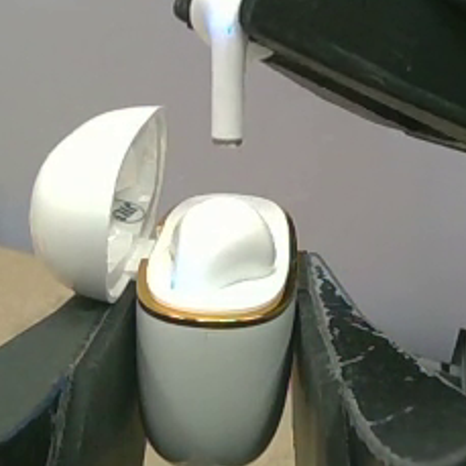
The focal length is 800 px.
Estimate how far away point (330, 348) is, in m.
0.095
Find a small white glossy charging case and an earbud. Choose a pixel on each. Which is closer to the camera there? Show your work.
Small white glossy charging case: at (214, 269), depth ≈ 10.6 cm
Earbud: at (214, 9), depth ≈ 13.8 cm
Depths: 10.6 < 13.8
Answer: small white glossy charging case
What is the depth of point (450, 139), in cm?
17.7
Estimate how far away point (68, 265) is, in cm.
10.4
